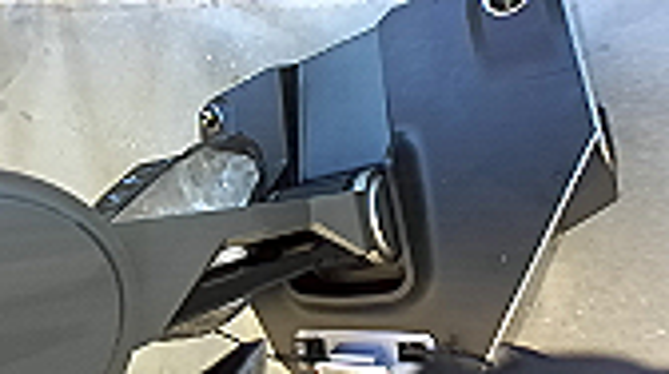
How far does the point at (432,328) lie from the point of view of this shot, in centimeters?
44.8 cm.
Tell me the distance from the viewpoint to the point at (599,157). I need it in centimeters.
37.9 cm.
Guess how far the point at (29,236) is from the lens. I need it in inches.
6.1 in.
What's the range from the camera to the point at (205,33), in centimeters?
104.6 cm.
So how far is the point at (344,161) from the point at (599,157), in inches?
12.5 in.
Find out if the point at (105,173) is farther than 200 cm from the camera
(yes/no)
No.
